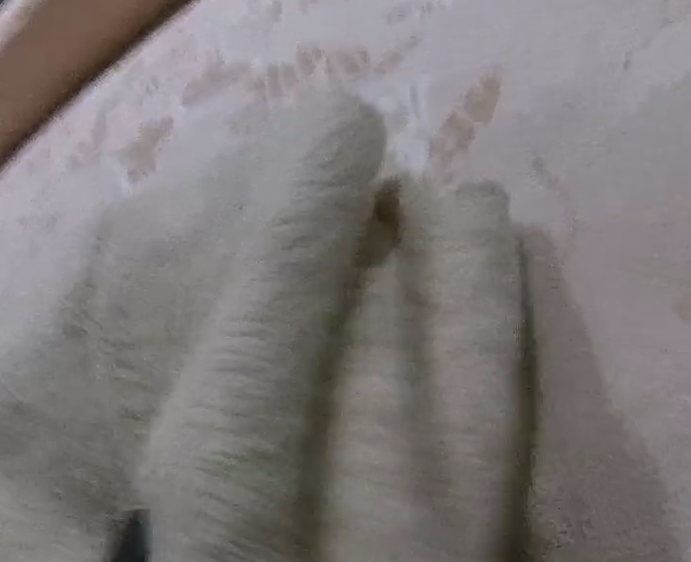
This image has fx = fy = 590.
Quick one: depth of the spot at pixel <489, 300>? No need to be exact.
roughly 135 millimeters
Pick the nearer of the spot at pixel <59, 69> and the spot at pixel <664, 75>.
the spot at pixel <664, 75>
Less than 200 millimeters between the lens and the spot at pixel <689, 494>?
yes
How far is the spot at pixel <664, 75> from the spot at pixel <632, 514>? No need to be exact.
roughly 158 millimeters
